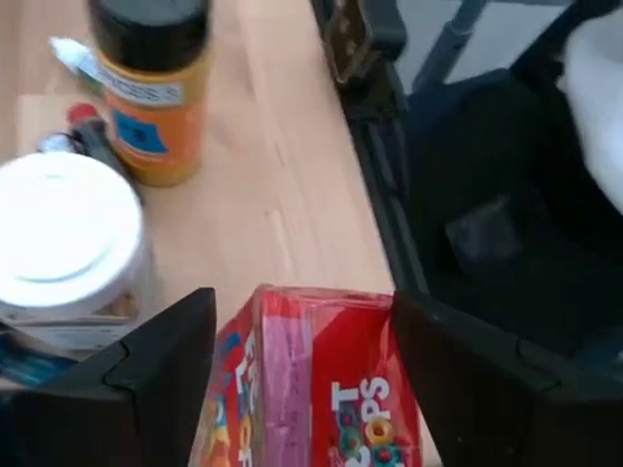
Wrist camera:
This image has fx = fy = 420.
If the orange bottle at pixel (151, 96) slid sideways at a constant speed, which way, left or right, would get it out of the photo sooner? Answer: left
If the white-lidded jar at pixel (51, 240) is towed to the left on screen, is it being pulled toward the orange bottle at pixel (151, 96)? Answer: no
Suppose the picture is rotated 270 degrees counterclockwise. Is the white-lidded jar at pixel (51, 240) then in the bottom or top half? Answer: top
